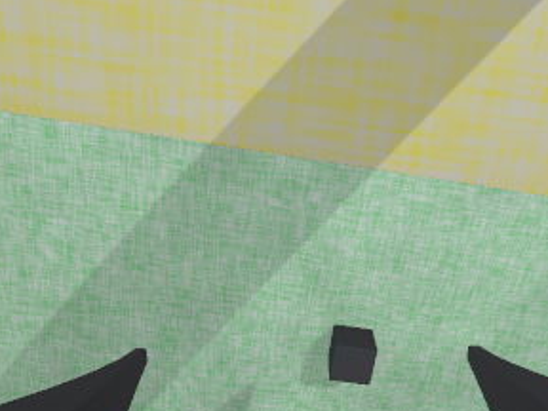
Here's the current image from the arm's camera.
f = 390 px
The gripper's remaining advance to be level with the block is 85 millimetres.
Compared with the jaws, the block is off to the right.
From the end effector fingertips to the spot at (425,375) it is 164 millimetres.
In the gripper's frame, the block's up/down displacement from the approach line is 64 millimetres down.
